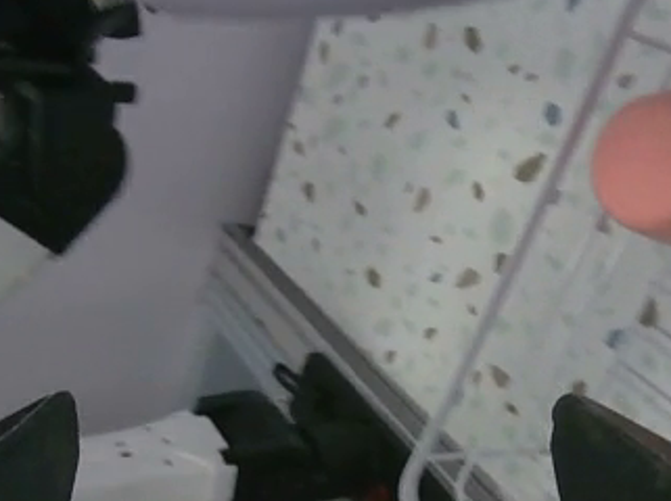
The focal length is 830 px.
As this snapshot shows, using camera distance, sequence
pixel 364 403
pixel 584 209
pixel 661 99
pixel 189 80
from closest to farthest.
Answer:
1. pixel 661 99
2. pixel 584 209
3. pixel 364 403
4. pixel 189 80

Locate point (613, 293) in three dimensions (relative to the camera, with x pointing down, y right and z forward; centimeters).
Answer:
(2.6, 16.4, 48.6)

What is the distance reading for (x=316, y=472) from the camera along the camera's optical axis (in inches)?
22.39

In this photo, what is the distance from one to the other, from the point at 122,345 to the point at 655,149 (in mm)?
639

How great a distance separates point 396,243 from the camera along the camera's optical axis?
64.0cm

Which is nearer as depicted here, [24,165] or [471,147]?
[24,165]

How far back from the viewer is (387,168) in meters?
0.650

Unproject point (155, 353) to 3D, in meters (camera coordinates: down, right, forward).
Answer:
(0.111, -0.193, 0.875)

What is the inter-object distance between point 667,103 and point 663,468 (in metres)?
0.250

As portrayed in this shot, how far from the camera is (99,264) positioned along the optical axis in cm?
78.1

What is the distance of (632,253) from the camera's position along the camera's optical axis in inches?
18.77

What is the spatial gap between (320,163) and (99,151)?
0.367 meters

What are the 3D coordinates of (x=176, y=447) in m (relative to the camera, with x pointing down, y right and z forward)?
(0.126, -0.101, 0.515)

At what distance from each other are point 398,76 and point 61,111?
34.5 cm

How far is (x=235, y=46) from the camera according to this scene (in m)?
0.745

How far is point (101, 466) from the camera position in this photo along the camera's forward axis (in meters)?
0.482

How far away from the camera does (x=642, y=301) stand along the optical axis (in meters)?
0.470

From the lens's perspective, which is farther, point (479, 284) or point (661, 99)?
point (479, 284)

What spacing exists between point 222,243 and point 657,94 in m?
0.567

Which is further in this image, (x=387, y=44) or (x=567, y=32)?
(x=387, y=44)

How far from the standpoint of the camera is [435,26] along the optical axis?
61.1cm

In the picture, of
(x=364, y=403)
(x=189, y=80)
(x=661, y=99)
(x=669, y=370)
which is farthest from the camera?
(x=189, y=80)

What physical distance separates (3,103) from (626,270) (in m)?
0.343
